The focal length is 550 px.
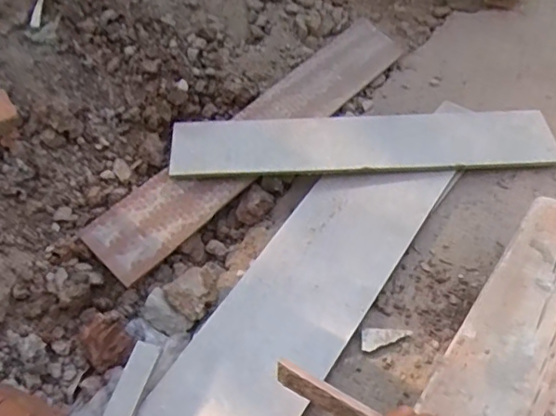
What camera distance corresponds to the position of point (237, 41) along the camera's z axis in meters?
0.902

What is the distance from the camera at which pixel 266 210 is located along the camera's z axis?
0.790 metres

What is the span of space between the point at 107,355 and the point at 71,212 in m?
0.201

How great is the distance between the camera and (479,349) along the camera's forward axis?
1.737ft

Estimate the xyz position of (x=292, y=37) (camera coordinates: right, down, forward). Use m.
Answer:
(0.024, -0.283, 0.904)

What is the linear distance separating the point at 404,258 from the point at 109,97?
1.599 ft

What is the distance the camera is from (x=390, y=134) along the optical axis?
2.535 feet

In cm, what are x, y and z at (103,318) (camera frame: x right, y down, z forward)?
(-21.3, 13.6, 66.6)

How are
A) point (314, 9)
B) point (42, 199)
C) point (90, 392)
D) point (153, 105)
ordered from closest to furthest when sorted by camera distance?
point (90, 392), point (42, 199), point (153, 105), point (314, 9)

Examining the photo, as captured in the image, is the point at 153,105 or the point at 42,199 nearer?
the point at 42,199

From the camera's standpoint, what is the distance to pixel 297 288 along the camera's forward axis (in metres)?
0.679

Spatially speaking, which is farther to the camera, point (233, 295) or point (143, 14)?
point (143, 14)

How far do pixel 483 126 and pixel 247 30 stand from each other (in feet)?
1.368

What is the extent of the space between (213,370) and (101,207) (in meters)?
0.284

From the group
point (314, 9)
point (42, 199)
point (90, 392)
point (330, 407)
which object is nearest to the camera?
point (330, 407)

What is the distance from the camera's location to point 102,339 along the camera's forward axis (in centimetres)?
65.9

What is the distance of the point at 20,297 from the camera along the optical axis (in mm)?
681

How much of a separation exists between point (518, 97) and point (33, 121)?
2.393 ft

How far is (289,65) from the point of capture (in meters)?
0.895

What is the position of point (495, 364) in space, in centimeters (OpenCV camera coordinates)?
(20.7, 14.9, 52.0)

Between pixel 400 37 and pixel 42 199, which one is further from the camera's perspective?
pixel 400 37

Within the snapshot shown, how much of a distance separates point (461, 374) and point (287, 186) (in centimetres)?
38.0

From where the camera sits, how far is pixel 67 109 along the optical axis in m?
0.758
